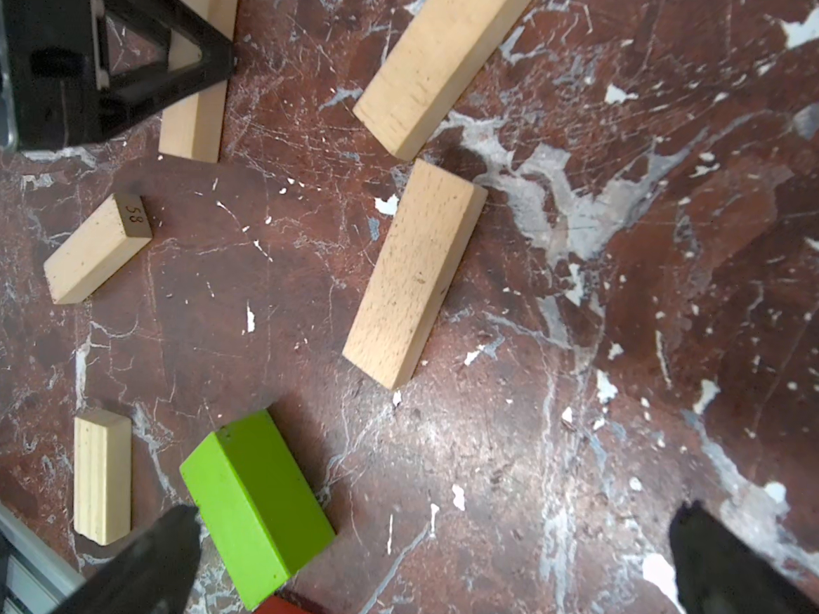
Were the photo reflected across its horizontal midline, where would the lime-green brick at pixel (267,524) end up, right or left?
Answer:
left
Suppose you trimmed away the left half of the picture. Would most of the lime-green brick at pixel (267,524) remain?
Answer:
no
